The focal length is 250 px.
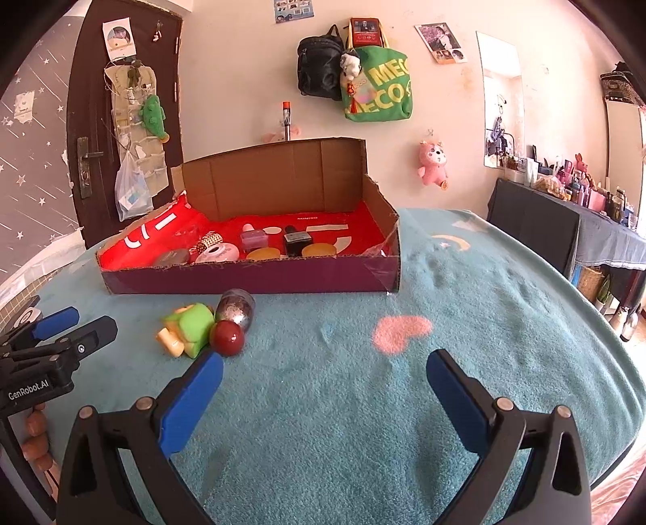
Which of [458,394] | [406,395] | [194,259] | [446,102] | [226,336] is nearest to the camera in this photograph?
[458,394]

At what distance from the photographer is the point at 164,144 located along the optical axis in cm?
100.1

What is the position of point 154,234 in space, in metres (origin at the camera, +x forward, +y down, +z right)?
(0.333, -0.077, -0.279)

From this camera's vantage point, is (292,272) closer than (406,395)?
No

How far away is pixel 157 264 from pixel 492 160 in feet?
4.986

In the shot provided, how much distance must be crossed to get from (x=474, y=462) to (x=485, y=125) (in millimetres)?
1487

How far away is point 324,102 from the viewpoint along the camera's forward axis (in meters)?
1.005

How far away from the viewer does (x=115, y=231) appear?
78.2 centimetres

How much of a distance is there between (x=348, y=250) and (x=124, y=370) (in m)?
0.270

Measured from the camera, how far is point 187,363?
15.6cm

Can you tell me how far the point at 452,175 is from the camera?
1112mm

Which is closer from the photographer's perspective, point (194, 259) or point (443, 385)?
point (443, 385)

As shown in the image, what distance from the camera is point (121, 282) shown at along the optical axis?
0.226 meters

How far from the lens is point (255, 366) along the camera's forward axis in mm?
157

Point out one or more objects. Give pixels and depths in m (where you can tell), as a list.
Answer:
- dark red ball [227,337]: 0.157 m
- silver glitter egg [235,307]: 0.179 m
- dark side table [565,238]

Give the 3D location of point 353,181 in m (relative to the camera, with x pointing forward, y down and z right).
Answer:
(0.409, -0.173, 0.052)

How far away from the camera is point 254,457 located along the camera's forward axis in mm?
100

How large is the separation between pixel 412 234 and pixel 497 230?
0.168 m
